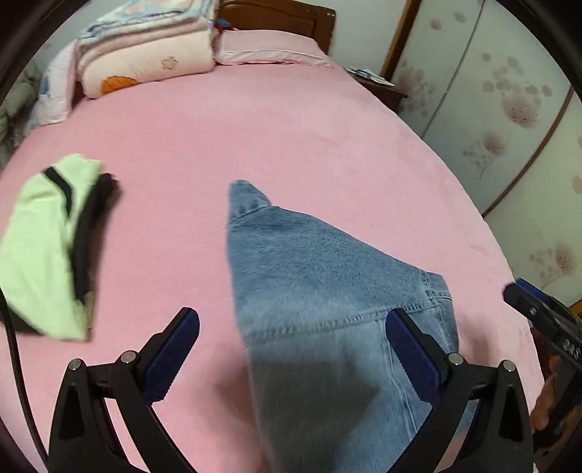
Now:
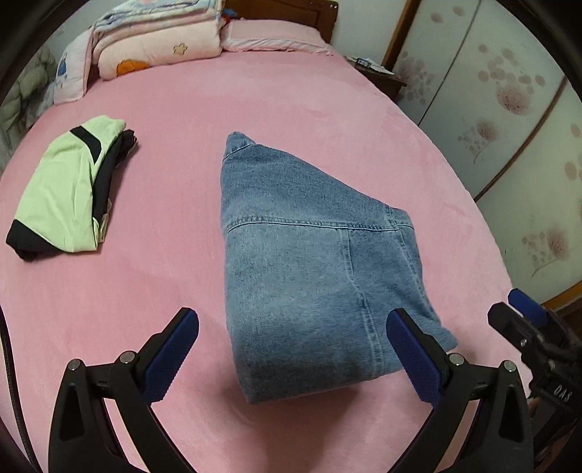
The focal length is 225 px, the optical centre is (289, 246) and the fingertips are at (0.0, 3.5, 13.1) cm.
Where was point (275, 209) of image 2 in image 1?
[307, 309]
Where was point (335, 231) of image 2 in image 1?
[375, 324]
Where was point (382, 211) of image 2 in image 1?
[419, 280]
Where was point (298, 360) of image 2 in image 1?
out of view
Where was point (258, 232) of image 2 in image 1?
[292, 351]
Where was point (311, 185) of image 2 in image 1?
[343, 262]
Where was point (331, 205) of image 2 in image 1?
[367, 284]
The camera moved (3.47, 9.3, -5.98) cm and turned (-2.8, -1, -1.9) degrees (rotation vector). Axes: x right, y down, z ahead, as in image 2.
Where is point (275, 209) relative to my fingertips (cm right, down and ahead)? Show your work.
Same point in image 1: (307, 309)
Lens distortion: small
Corrected for the turn = (307, 309) rotated by (2.8, 1, 1.9) degrees = (309, 298)
Shift in y = 298 - 209 = 89 px
Pixels from centre = 298 - 246 = 52 px
Depth = (focal length * move down - pixels from centre * move ahead) / shift = (225 * 9.3 - 52 * (-5.98)) / 89 = (2092.5 - (-310.96)) / 89 = 2403.46 / 89 = 27.0 cm
Right of the camera = (x - centre x) * depth / focal length = (275 - 289) * 27.0 / 225 = -1.7 cm
Down from the camera = (y - centre y) * depth / focal length = (209 - 246) * 27.0 / 225 = -4.4 cm
From the fingertips = (right, down, depth) - fingertips = (-1.7, -4.4, 27.0) - (0.0, 3.5, 13.1) = (-1.7, -7.9, 13.9) cm
Between the fingers? no
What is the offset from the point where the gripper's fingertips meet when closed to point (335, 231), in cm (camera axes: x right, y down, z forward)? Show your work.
Same point in image 1: (375, 324)
Lens distortion: too large to triangulate
Estimated depth: about 27.5 cm
Right of the camera = (x - centre x) * depth / focal length = (335 - 289) * 27.5 / 225 = 5.6 cm
Down from the camera = (y - centre y) * depth / focal length = (231 - 246) * 27.5 / 225 = -1.8 cm
From the fingertips = (right, down, depth) - fingertips = (5.6, -1.8, 27.5) - (0.0, 3.5, 13.1) = (5.6, -5.3, 14.4) cm
Between the fingers? no
